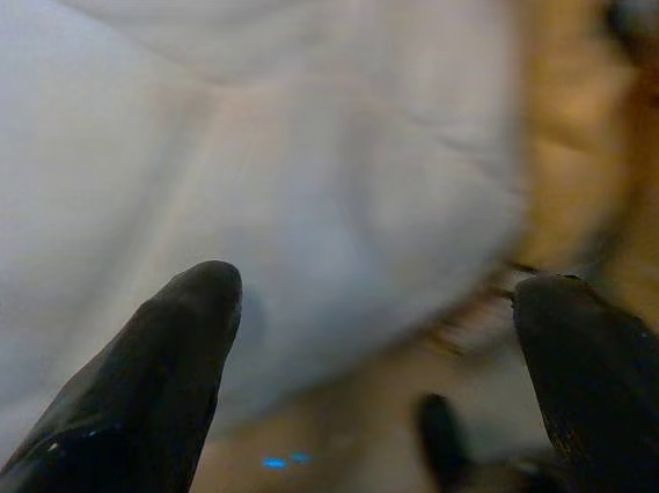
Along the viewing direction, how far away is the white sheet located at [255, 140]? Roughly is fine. I'd estimate 12cm.
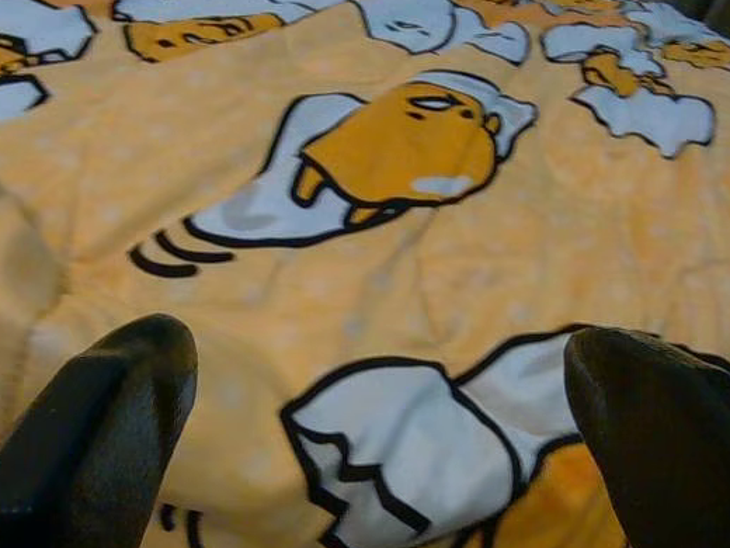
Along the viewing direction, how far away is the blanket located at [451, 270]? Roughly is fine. I'd estimate 29cm.
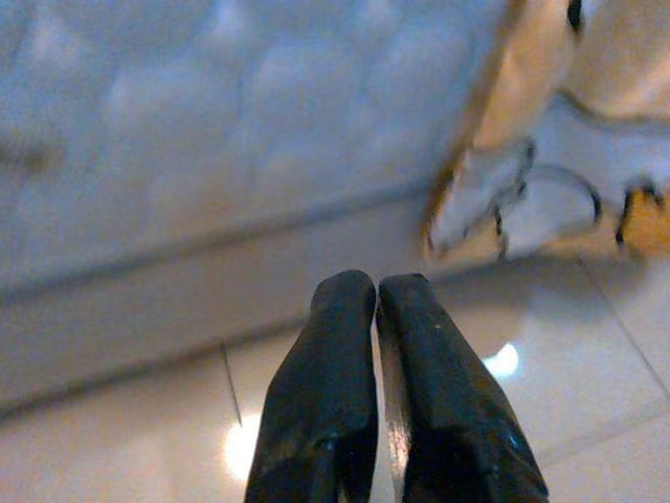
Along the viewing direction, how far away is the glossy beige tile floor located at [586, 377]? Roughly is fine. I'd estimate 61cm.
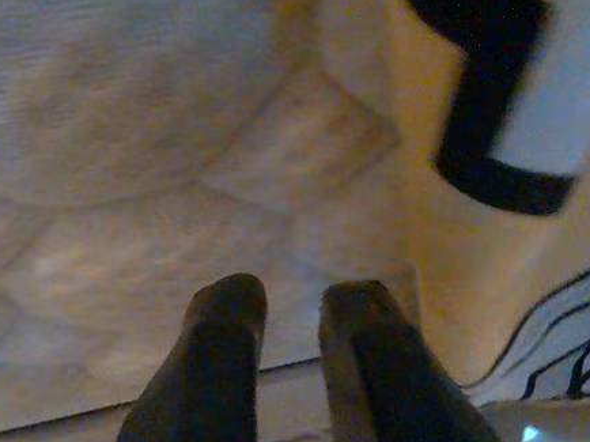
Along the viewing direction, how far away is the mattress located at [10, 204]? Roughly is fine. I'd estimate 11cm.
